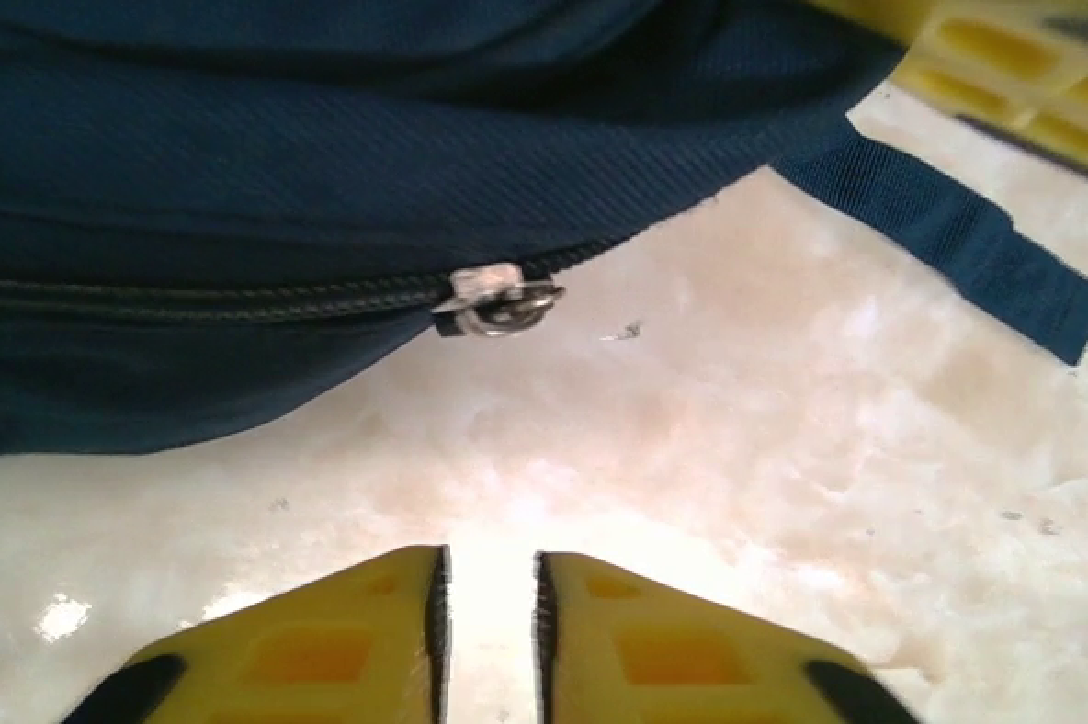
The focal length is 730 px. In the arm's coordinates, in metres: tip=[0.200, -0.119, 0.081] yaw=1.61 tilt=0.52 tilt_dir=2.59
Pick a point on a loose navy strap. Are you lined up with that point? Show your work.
Loose navy strap: pixel (960, 243)
Spot straight below the gripper: (398, 467)
Error right in the picture ≈ 0.155 m
Error up in the picture ≈ 0.053 m
Picture right, in the arm's axes = (cos(yaw), sin(yaw)) = (cos(1.61), sin(1.61)) = (-0.039, 0.999)
Picture up, in the arm's axes = (-sin(yaw), cos(yaw)) = (-0.999, -0.039)
Move = error right × picture right + error up × picture up = 0.155 × (-0.039, 0.999) + 0.053 × (-0.999, -0.039) = (-0.059, 0.153) m
New position = tip + move = (0.200, -0.119) + (-0.059, 0.153) = (0.141, 0.034) m
Length of the move = √((-0.059)² + 0.153²) = 0.164 m
Lined up (within 0.02 m)? 0.164 ≥ 0.02, so no
